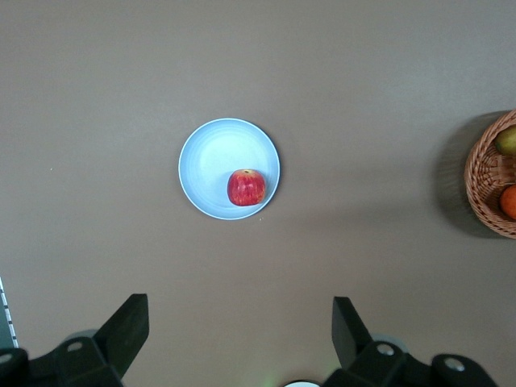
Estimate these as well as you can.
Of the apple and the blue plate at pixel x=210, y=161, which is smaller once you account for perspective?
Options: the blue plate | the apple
the apple
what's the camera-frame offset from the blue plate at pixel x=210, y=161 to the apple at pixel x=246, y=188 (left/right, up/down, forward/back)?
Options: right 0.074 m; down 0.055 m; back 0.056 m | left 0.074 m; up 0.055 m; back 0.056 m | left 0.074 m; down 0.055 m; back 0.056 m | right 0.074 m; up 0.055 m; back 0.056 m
right 0.074 m; down 0.055 m; back 0.056 m
